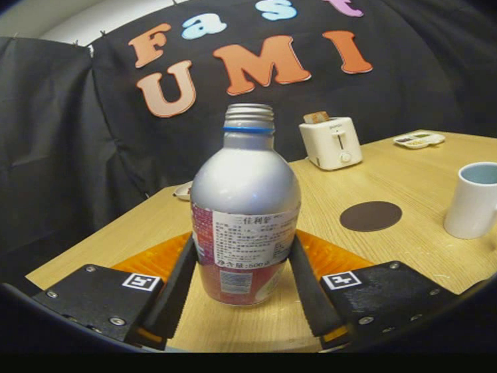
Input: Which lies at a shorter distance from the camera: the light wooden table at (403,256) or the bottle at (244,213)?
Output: The bottle
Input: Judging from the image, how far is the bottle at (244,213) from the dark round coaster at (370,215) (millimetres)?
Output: Approximately 291 mm
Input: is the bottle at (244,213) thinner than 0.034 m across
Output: No
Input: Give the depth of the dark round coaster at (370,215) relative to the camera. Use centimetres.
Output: Approximately 28.9 cm
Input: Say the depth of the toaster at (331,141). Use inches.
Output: Approximately 23.2 in
